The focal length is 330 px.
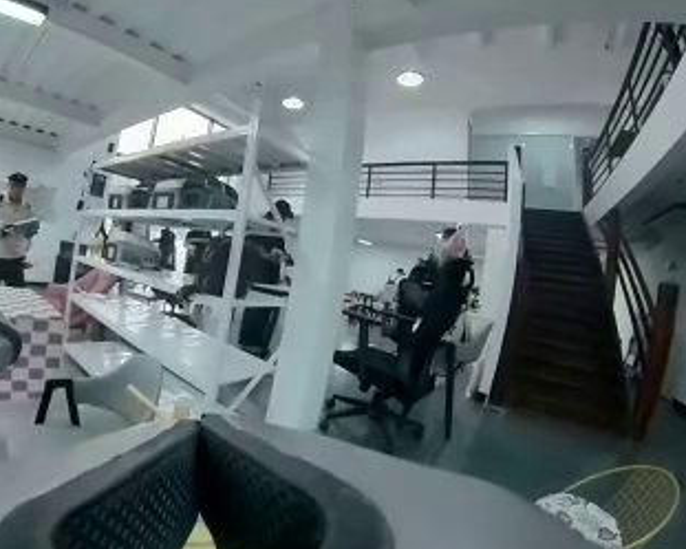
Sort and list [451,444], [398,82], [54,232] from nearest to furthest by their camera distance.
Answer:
[451,444]
[54,232]
[398,82]

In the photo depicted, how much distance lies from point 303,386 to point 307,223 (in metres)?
0.87

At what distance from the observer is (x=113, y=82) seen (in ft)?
8.24

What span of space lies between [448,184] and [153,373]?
7.15 metres

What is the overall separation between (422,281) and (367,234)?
4.95 meters

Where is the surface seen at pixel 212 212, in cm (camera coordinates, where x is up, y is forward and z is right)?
(30.4, 151.8, -61.6)

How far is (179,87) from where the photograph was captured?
246.2 centimetres

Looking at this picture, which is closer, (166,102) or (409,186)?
(166,102)

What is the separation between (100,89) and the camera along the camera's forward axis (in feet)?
8.55

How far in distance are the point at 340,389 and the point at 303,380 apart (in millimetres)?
947

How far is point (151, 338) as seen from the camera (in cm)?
185.3

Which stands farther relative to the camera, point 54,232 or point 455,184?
point 455,184

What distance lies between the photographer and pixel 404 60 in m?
5.61

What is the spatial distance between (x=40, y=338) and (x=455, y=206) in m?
7.18

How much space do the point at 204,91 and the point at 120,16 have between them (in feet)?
3.07

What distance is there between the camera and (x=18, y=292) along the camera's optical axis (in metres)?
1.46

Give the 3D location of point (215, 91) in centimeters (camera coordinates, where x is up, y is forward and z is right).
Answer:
(157.2, 244.8, -98.3)

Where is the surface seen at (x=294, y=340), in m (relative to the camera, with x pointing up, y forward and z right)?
(-0.356, 1.792, -0.247)

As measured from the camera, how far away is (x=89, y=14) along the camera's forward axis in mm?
1496

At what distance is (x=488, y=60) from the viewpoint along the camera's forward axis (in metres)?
5.76

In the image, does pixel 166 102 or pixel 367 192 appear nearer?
pixel 166 102

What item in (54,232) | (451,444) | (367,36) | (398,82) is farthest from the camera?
(398,82)

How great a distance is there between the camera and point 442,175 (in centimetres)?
726.2
